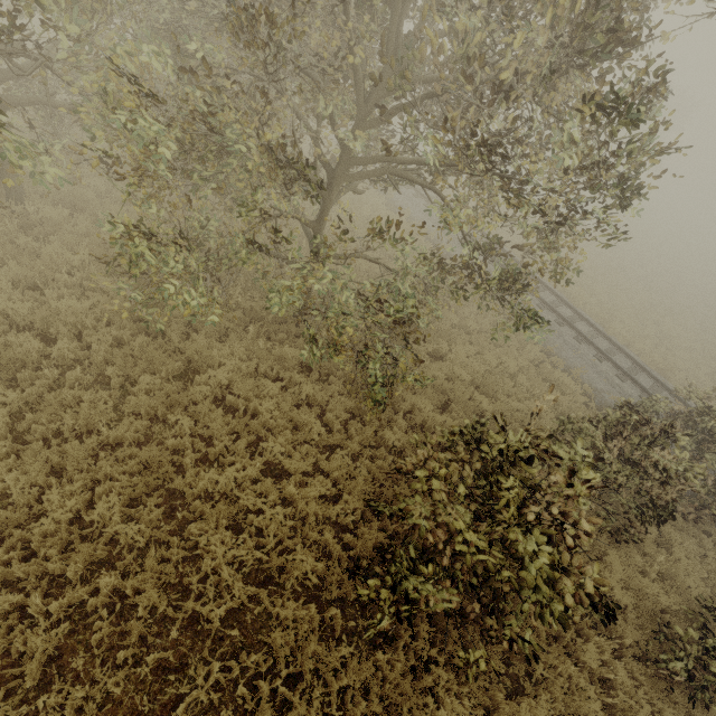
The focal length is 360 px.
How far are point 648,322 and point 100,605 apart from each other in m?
24.9

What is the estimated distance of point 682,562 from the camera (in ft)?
28.2

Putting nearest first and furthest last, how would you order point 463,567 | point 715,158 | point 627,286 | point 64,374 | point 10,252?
point 463,567 → point 64,374 → point 10,252 → point 627,286 → point 715,158

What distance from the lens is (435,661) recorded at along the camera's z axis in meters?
5.88

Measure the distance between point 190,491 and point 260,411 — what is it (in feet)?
6.77

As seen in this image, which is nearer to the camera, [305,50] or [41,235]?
[305,50]

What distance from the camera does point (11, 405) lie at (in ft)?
20.3

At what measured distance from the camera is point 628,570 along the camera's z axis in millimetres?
8094

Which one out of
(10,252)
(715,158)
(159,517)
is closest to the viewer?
(159,517)

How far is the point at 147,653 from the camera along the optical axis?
15.7 ft

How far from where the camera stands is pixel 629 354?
14.5 metres

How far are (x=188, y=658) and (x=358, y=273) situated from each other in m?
10.1

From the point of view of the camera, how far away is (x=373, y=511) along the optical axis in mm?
7234

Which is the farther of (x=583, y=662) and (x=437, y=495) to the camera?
(x=583, y=662)

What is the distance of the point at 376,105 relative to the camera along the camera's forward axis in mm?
5531

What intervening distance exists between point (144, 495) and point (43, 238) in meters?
7.50

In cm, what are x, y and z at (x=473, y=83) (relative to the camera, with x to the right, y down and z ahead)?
(163, -387, 505)

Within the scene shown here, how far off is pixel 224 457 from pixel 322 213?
17.9ft

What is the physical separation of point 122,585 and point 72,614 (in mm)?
620

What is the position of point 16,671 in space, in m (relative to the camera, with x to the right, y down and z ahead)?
(-4.04, 3.71, 4.23)

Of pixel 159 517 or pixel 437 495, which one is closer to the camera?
pixel 437 495

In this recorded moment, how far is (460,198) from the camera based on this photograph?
4996 mm
